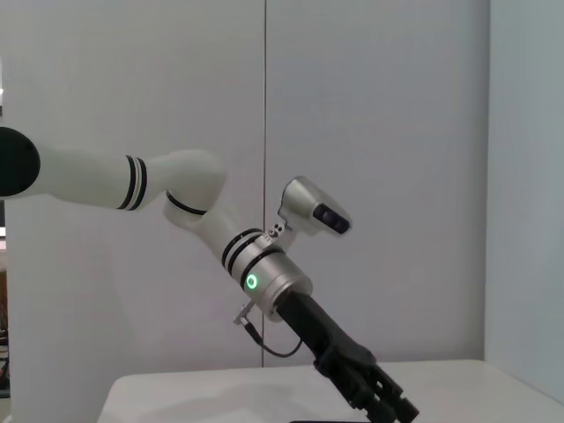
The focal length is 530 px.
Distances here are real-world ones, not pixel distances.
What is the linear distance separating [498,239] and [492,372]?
0.209 m

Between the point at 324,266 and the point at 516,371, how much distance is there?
0.331m

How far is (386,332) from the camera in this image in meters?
0.870

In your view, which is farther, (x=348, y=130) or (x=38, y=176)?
(x=348, y=130)

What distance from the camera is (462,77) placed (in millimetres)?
864

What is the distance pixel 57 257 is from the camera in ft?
2.500

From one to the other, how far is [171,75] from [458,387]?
612mm

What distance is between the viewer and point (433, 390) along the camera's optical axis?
75.7cm

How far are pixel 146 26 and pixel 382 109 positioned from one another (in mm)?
373

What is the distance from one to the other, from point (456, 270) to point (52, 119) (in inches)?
26.02

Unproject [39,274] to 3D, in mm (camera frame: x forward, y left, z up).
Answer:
(759, 350, -87)

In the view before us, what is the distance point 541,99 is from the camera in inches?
30.32

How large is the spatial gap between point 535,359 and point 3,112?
2.716 ft

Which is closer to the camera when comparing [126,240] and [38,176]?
[38,176]

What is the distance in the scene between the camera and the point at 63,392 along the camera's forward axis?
0.778m

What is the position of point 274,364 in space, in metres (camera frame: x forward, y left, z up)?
(0.830, 0.021, -0.235)

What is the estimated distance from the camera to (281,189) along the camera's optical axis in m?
0.819

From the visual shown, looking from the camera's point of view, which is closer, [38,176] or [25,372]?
[38,176]

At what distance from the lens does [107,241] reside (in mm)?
774

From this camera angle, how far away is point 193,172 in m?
0.553

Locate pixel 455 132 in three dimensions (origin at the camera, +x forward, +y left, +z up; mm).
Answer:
(869, -271, 130)
